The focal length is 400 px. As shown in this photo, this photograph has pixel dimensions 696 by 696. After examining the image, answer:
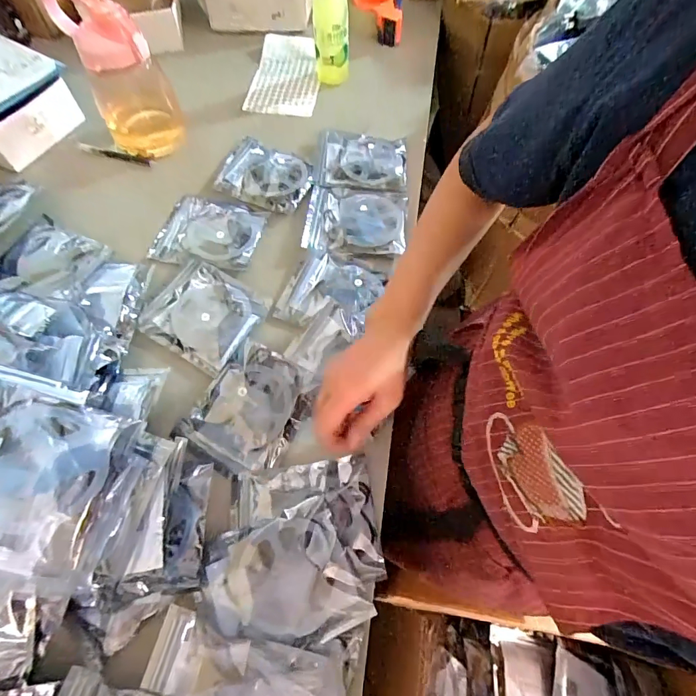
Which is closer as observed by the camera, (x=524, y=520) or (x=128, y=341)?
(x=524, y=520)

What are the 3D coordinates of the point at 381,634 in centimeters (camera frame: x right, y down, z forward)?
(5.6, 48.1, 68.1)

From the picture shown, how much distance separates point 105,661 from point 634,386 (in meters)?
0.472

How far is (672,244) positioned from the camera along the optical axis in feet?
0.594

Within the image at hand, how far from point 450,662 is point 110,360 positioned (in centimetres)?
69.0

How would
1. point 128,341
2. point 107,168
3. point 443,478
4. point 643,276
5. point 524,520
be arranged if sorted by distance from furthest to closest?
1. point 107,168
2. point 128,341
3. point 443,478
4. point 524,520
5. point 643,276

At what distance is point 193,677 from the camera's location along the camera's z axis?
1.142 ft

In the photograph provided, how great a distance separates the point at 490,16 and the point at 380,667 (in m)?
1.149

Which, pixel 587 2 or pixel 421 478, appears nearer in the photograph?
pixel 421 478

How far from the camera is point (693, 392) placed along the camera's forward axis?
174 mm

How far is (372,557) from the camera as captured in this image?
40.9 cm

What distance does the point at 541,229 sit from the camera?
0.253m

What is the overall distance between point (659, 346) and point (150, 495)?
1.305 ft

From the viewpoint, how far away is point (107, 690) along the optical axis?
34.7 cm

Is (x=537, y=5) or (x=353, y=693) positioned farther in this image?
(x=537, y=5)

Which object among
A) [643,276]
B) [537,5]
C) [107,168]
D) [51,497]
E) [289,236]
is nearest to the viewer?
[643,276]

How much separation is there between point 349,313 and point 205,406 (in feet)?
0.689

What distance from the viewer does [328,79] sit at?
78.5 centimetres

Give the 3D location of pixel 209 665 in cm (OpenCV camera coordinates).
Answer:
(-12.0, 27.5, 35.1)

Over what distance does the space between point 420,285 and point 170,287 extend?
1.125ft

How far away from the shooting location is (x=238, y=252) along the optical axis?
0.574 m

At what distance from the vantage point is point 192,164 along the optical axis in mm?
688

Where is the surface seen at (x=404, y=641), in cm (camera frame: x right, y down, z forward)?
(9.5, 48.9, 67.6)
